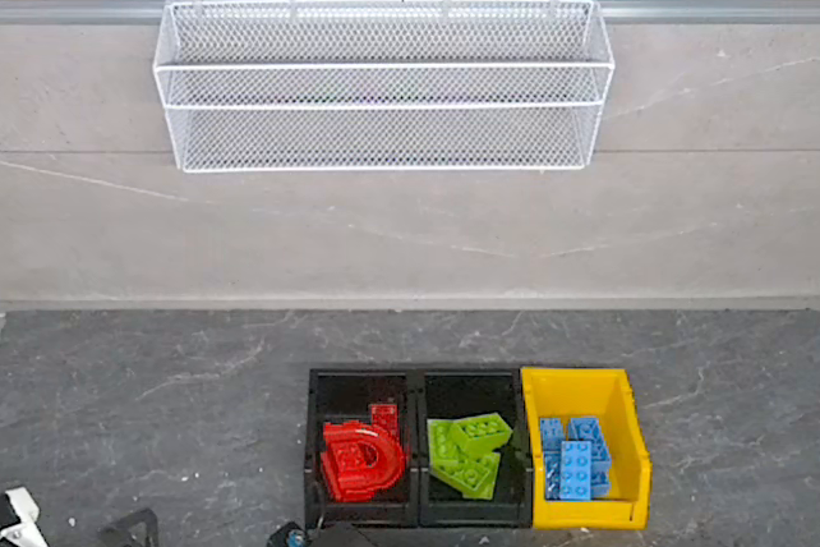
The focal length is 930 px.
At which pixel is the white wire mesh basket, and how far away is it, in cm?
(514, 91), 90.3 cm
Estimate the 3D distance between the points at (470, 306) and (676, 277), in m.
0.28
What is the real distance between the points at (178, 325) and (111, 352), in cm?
9.1
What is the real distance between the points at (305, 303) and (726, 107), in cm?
56.4
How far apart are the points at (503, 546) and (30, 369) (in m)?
0.62
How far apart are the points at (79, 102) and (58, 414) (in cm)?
36.4
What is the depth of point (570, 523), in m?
1.00
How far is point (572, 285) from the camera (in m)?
1.25
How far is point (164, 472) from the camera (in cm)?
106.2
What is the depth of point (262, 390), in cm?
114.4
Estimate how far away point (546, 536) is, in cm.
100.8
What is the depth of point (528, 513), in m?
0.99
